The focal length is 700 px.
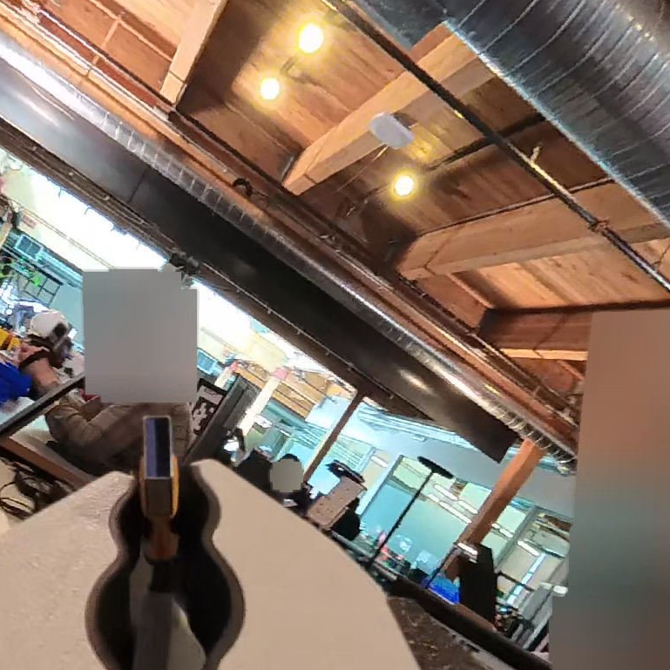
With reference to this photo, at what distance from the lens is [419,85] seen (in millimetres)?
4468

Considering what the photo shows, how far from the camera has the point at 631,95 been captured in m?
2.786

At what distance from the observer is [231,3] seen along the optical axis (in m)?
5.283

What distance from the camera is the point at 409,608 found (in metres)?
0.092

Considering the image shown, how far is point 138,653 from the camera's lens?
117 mm

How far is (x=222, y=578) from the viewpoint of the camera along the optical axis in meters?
0.091

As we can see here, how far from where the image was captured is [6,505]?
52.30 inches

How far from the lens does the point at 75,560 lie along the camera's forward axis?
90 millimetres

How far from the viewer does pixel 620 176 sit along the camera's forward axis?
311.5 cm
